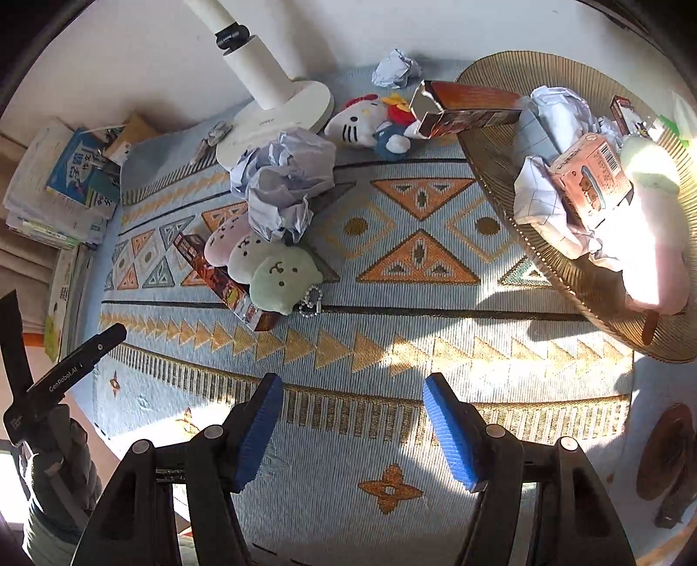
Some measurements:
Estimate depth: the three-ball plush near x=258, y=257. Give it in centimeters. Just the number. 17.9
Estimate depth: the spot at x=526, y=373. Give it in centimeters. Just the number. 12.9
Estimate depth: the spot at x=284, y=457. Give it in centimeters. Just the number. 16.4
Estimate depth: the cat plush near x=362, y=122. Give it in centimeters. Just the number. 17.5
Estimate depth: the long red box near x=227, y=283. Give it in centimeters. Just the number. 19.2
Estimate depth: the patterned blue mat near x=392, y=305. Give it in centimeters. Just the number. 16.4
